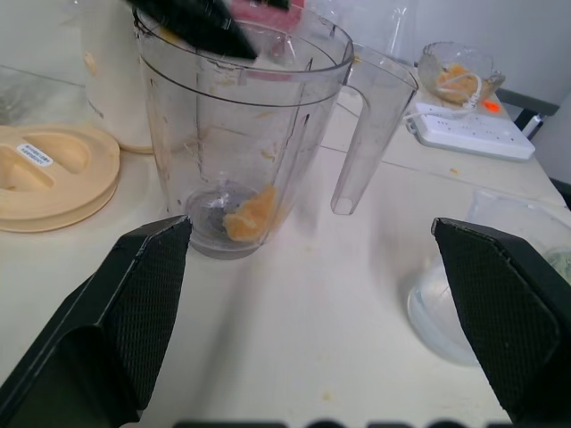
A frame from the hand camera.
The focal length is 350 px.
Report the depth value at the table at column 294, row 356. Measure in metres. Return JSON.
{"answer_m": 0.247}
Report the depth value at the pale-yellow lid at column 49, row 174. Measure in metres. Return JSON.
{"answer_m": 0.287}
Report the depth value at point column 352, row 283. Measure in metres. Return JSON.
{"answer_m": 0.304}
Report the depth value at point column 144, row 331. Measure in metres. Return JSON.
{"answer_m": 0.067}
